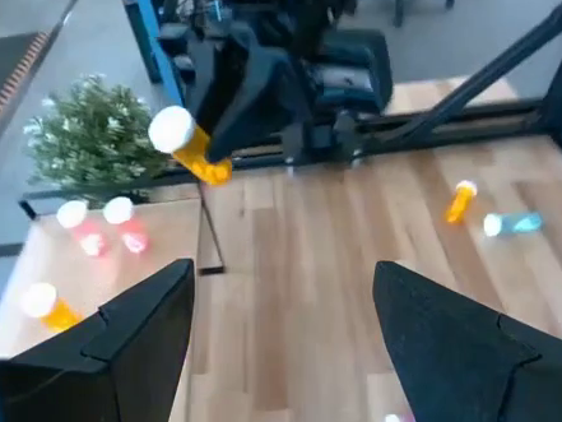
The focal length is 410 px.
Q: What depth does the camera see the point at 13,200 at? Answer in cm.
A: Estimated at 188.2 cm.
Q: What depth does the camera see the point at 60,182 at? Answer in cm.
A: Estimated at 48.1 cm.
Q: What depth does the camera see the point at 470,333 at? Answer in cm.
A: Estimated at 7.2 cm.
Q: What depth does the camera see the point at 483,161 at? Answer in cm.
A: Estimated at 65.6 cm.
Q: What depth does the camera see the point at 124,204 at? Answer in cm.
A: Estimated at 37.6 cm.
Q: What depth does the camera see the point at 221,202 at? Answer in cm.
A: Estimated at 64.8 cm.
